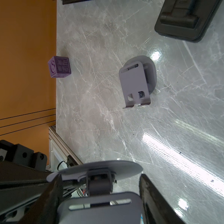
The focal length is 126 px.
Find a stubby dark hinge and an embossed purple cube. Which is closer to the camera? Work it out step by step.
Stubby dark hinge: pixel (100, 184), depth: about 9.3 cm
Embossed purple cube: pixel (60, 66), depth: about 42.9 cm
Depths: 9.3 < 42.9
Closer: stubby dark hinge
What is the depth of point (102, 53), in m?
0.334
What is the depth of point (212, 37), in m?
0.182
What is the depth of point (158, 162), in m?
0.275
